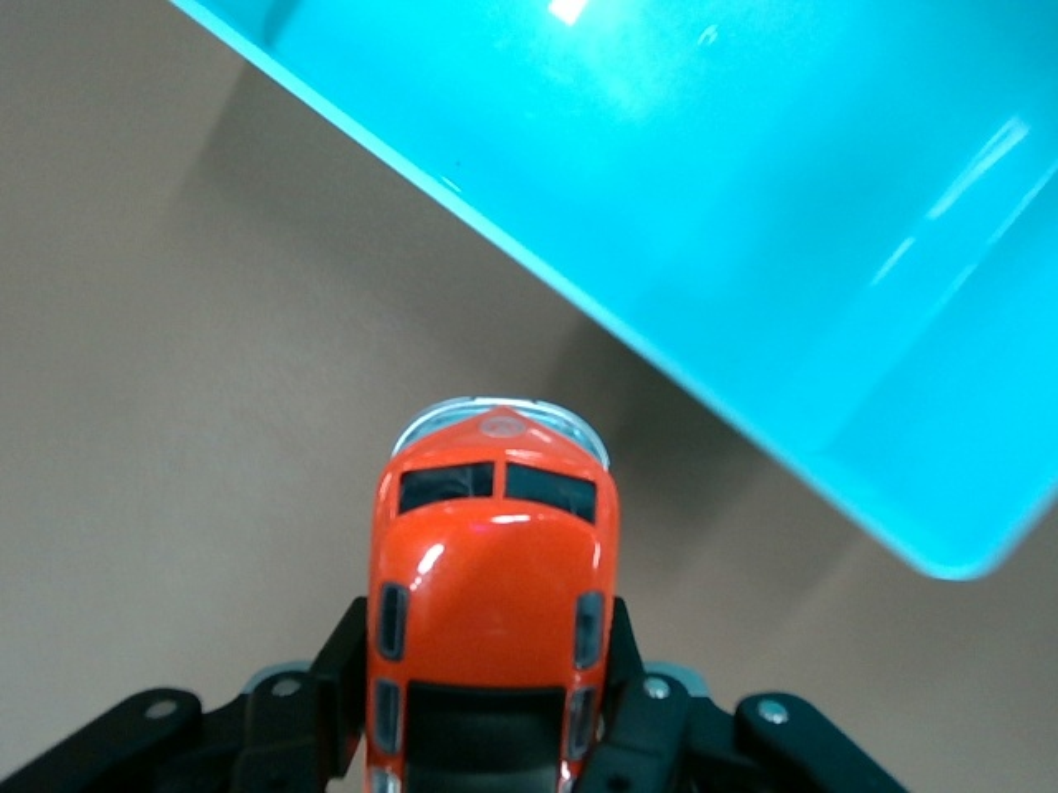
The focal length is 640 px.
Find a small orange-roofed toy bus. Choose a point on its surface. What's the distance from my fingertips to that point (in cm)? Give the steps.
Where the fingertips would meet: pixel (490, 631), depth: about 16.4 cm
Small orange-roofed toy bus: pixel (493, 536), depth: about 10.8 cm
Ahead = object depth - fingertip depth = 10.8 - 16.4 = -5.6 cm
Right of the fingertips: about 0.4 cm
Down from the fingertips: about -3.7 cm
Total distance = sqrt(ahead^2 + right^2 + down^2) = sqrt((-5.6)^2 + 0.4^2 + (-3.7)^2) = 6.7 cm
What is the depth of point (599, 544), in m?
0.113
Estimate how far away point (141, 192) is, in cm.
26.4
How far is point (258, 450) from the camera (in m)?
0.282
